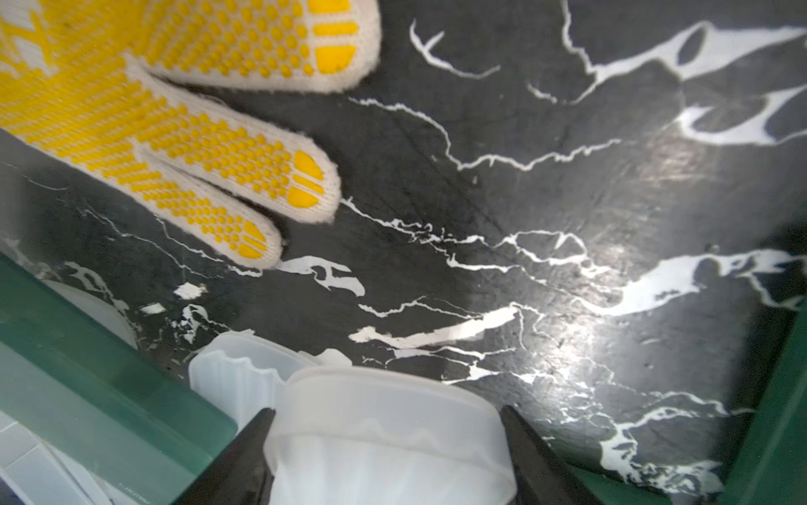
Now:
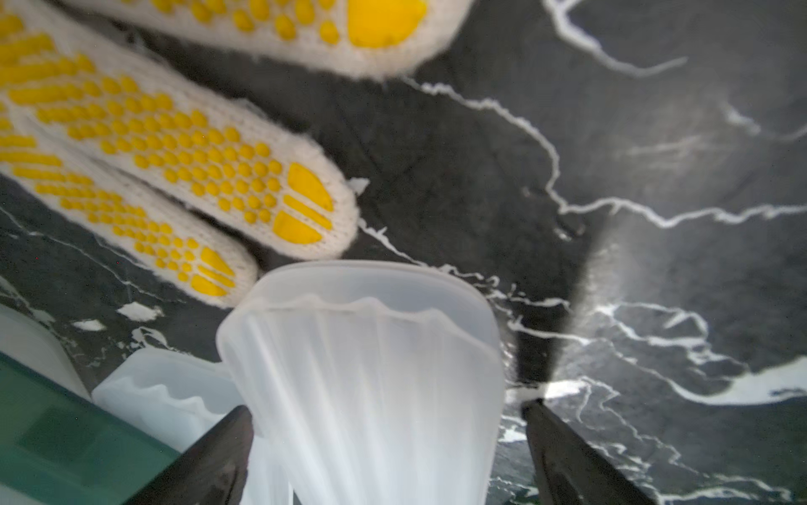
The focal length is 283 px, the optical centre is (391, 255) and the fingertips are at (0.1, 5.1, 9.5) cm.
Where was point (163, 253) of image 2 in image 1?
[220, 230]
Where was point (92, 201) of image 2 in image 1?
[176, 200]
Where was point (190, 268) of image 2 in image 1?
[238, 239]
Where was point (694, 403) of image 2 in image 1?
[602, 317]
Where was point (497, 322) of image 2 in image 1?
[439, 263]
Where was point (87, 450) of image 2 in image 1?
[151, 394]
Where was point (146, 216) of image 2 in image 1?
[210, 204]
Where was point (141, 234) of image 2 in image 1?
[205, 219]
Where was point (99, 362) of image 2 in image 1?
[156, 344]
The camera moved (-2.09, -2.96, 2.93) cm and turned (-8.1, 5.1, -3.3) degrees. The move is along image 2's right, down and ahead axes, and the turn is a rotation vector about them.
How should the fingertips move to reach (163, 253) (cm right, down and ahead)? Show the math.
Match in image 1: (220, 230)
Lens distortion: small
Without the rotation = (220, 230) rotated by (8.1, -5.1, 3.3) degrees = (181, 174)
Shift in y = 174 − 253 = -79 px
Pixels from centre = 174 − 255 = -81 px
Depth = (focal length × move down − pixels from centre × move ahead) / shift = (283 × (-2.96) − (-81) × 2.93) / (-79) = (-837.68 − (-237.33)) / (-79) = -600.35 / (-79) = 7.6 cm
Right of the camera = (x − centre x) × depth / focal length = (163 − 391) × 7.6 / 283 = -6.1 cm
Down from the camera = (y − centre y) × depth / focal length = (253 − 255) × 7.6 / 283 = -0.1 cm
Offset = (right, down, depth) − fingertips = (-6.1, -0.1, 7.6) − (0.1, 5.1, 9.5) = (-6.2, -5.2, -1.9) cm
If I closed now, would that point be between the fingertips? no
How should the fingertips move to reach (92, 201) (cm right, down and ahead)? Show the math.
Match in image 1: (176, 200)
Lens distortion: small
Without the rotation = (176, 200) rotated by (8.1, -5.1, 3.3) degrees = (128, 136)
Shift in y = 136 − 201 = -65 px
Pixels from centre = 136 − 255 = -119 px
Depth = (focal length × move down − pixels from centre × move ahead) / shift = (283 × (-2.96) − (-119) × 2.93) / (-65) = (-837.68 − (-348.67)) / (-65) = -489.01 / (-65) = 7.5 cm
Right of the camera = (x − centre x) × depth / focal length = (92 − 391) × 7.5 / 283 = -7.9 cm
Down from the camera = (y − centre y) × depth / focal length = (201 − 255) × 7.5 / 283 = -1.4 cm
Offset = (right, down, depth) − fingertips = (-7.9, -1.4, 7.5) − (0.1, 5.1, 9.5) = (-8.0, -6.5, -2.0) cm
If I closed now, would that point be between the fingertips? no
